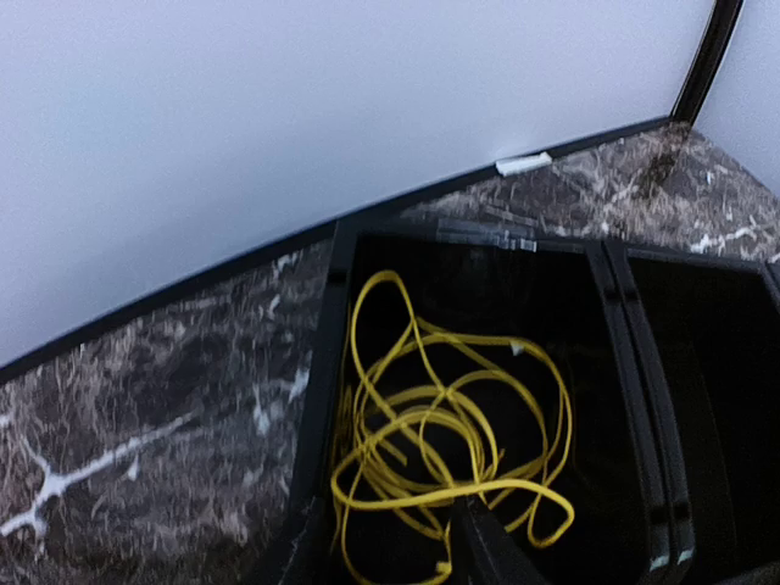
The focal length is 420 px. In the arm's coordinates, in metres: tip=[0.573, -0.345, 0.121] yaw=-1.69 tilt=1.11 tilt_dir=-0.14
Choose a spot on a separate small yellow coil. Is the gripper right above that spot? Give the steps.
Separate small yellow coil: pixel (399, 494)
Spot straight below the gripper: (382, 548)
Error right in the picture ≈ 0.008 m
Error up in the picture ≈ 0.024 m
Picture right, in the arm's axes = (cos(yaw), sin(yaw)) = (cos(-1.69), sin(-1.69)) = (-0.119, -0.993)
Picture up, in the arm's axes = (-sin(yaw), cos(yaw)) = (0.993, -0.119)
Move = error right · picture right + error up · picture up = 0.008 · (-0.119, -0.993) + 0.024 · (0.993, -0.119) = (0.023, -0.011) m
New position = tip + move = (0.573, -0.345) + (0.023, -0.011) = (0.596, -0.356) m
Length of the move = √(0.023² + (-0.011)²) = 0.025 m
Lined up (within 0.02 m)? 0.025 ≥ 0.02, so no
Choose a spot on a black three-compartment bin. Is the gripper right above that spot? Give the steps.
Black three-compartment bin: pixel (627, 319)
Spot straight below the gripper: (382, 548)
Error right in the picture ≈ 0.098 m
Error up in the picture ≈ 0.067 m
Picture right, in the arm's axes = (cos(yaw), sin(yaw)) = (cos(-1.69), sin(-1.69)) = (-0.119, -0.993)
Picture up, in the arm's axes = (-sin(yaw), cos(yaw)) = (0.993, -0.119)
Move = error right · picture right + error up · picture up = 0.098 · (-0.119, -0.993) + 0.067 · (0.993, -0.119) = (0.055, -0.105) m
New position = tip + move = (0.573, -0.345) + (0.055, -0.105) = (0.628, -0.450) m
Length of the move = √(0.055² + (-0.105)²) = 0.119 m
Lined up (within 0.02 m)? 0.119 ≥ 0.02, so no
